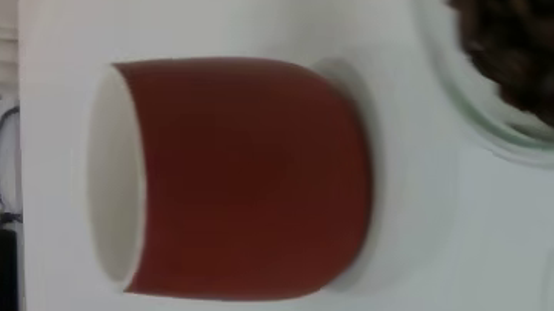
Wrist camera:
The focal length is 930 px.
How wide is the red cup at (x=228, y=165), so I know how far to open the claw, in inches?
about 4.4 in
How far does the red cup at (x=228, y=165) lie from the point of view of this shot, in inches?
about 12.5 in
